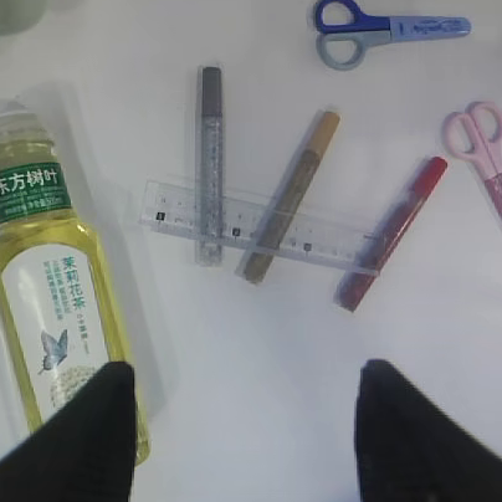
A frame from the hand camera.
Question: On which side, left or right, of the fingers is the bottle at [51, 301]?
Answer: Left

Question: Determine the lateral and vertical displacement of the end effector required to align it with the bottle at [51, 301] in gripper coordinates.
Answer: Left 10.0 centimetres; down 7.1 centimetres

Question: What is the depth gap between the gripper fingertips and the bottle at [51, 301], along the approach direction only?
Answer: 18.6 centimetres

